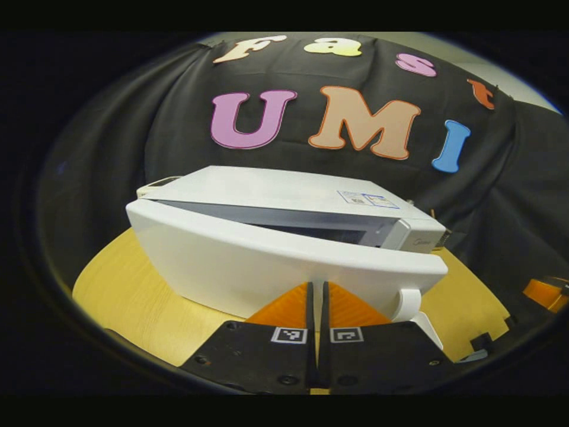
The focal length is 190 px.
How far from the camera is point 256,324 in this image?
79 mm

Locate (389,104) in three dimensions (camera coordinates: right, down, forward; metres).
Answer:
(0.321, -0.416, 0.456)

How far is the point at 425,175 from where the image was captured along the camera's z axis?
20.68 inches

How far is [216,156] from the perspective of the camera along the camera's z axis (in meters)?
0.642

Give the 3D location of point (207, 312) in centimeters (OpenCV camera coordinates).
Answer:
(-14.7, 19.4, 27.4)

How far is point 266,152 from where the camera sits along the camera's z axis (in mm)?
610

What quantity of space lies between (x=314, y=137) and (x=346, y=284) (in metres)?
0.542

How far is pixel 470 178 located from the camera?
0.435 meters

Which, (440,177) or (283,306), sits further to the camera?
(440,177)

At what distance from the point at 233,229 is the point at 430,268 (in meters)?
0.169

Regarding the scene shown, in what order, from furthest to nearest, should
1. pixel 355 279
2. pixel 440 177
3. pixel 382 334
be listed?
pixel 440 177 > pixel 355 279 > pixel 382 334

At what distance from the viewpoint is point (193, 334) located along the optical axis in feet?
0.749

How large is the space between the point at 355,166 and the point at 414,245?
1.450 ft

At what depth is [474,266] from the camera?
52.4cm

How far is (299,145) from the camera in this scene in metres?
0.578

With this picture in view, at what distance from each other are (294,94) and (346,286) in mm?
619

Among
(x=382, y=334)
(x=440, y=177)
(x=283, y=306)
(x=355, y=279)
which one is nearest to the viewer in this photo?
(x=382, y=334)

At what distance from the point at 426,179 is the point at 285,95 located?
0.598 meters

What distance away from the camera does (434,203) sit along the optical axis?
546 millimetres

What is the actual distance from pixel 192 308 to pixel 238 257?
248 millimetres

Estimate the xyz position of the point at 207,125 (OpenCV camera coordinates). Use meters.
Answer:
(-0.300, -0.360, 0.589)

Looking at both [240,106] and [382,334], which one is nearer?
[382,334]

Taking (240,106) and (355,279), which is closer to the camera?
(355,279)
